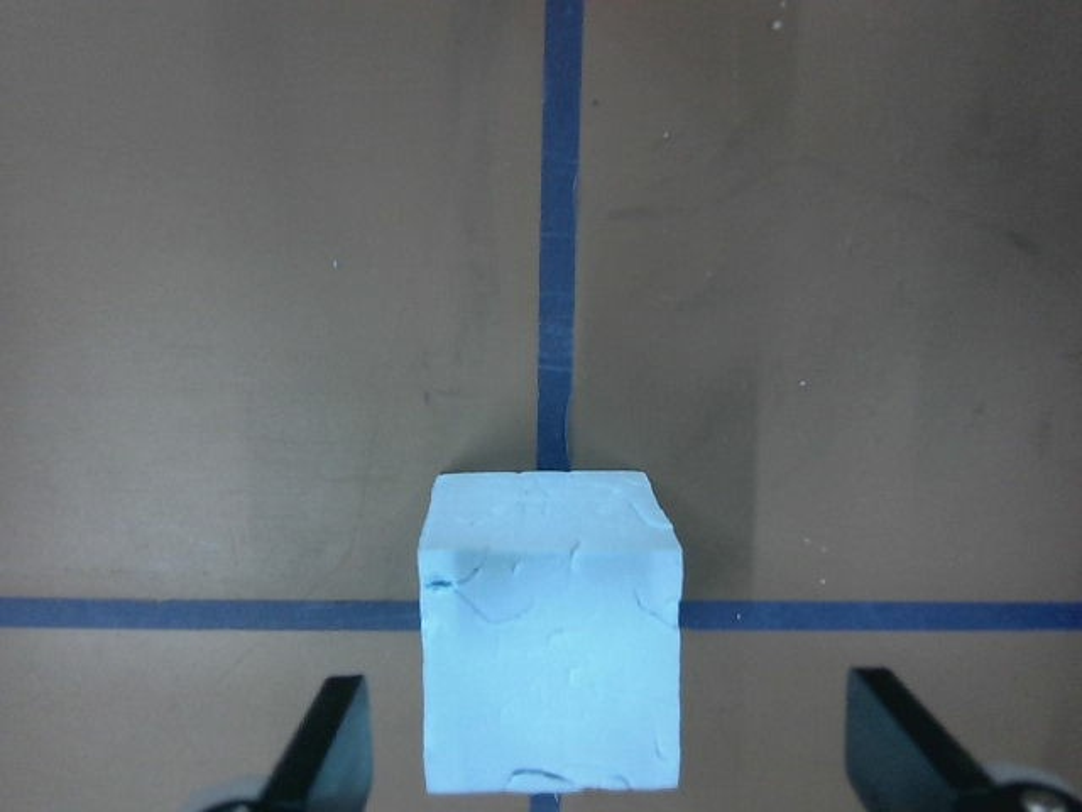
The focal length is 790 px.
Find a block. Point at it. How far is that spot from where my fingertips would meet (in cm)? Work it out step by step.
Where the fingertips would meet: pixel (603, 691), depth: about 16.0 cm
Block: pixel (550, 567), depth: about 17.4 cm
Ahead = object depth - fingertip depth = 17.4 - 16.0 = 1.4 cm
Right of the fingertips: about -1.1 cm
Down from the fingertips: about -2.3 cm
Distance = sqrt(ahead^2 + right^2 + down^2) = sqrt(1.4^2 + (-1.1)^2 + (-2.3)^2) = 2.9 cm
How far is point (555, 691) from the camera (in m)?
0.179
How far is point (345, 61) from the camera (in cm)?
20.5
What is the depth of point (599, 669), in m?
0.178
